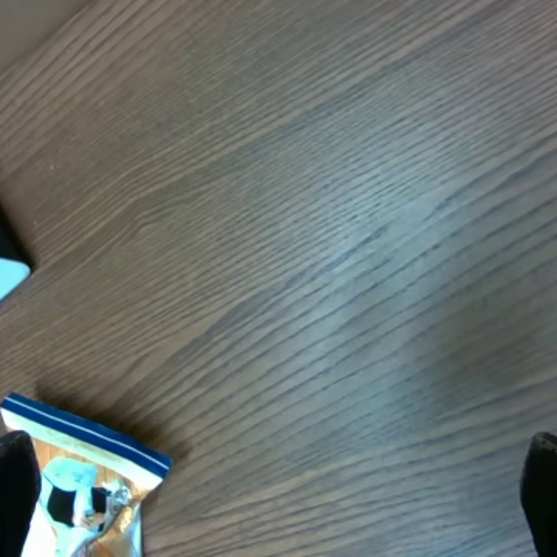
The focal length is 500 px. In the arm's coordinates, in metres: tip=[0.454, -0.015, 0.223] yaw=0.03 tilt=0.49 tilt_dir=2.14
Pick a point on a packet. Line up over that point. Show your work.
Packet: at (104, 471)
Spot straight below the gripper: (375, 328)
Error right in the picture ~ -0.174 m
Error up in the picture ~ -0.098 m
Picture right, in the arm's axes = (cos(yaw), sin(yaw)) = (cos(0.03), sin(0.03)) = (1.000, 0.030)
Picture up, in the arm's axes = (-sin(yaw), cos(yaw)) = (-0.030, 1.000)
Move = error right * picture right + error up * picture up = -0.174 * (1.000, 0.030) + (-0.098) * (-0.030, 1.000) = (-0.171, -0.103) m
Target = tip + move = (0.454, -0.015) + (-0.171, -0.103) = (0.283, -0.118) m
Length of the move = sqrt((-0.171)**2 + (-0.103)**2) = 0.200 m
Lined up already (within 0.02 m)? 0.200 >= 0.02, so no
